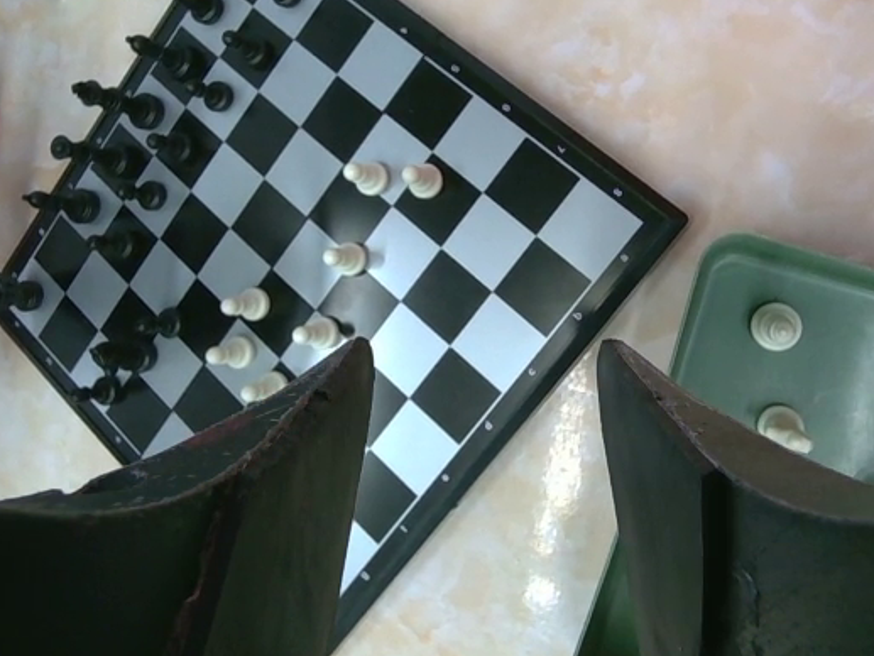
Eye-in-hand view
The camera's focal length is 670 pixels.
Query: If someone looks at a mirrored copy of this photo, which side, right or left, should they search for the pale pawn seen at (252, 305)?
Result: Right.
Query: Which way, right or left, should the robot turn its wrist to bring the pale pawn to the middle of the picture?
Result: Left.
